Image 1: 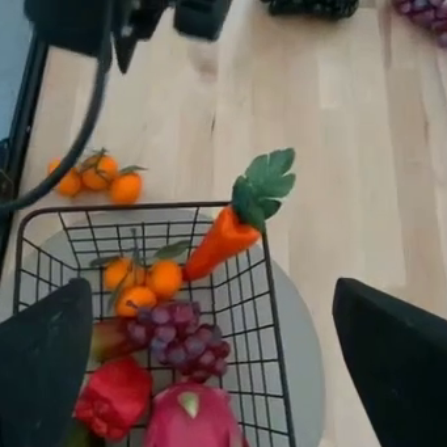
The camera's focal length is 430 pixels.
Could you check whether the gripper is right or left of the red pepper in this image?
right

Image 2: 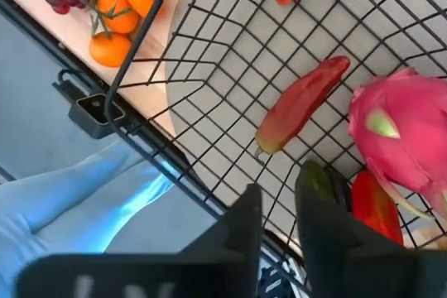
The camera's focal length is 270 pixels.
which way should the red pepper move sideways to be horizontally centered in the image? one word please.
left

